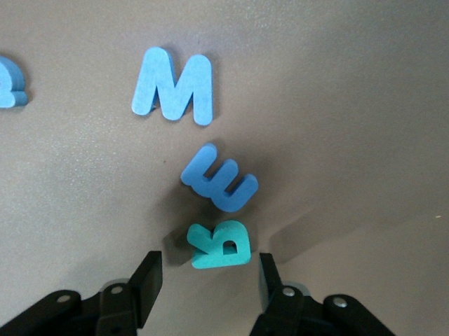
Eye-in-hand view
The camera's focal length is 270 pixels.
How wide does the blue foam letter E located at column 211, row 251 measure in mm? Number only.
30
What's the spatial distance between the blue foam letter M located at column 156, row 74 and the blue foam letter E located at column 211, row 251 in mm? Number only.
96
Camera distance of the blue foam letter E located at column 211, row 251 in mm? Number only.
151
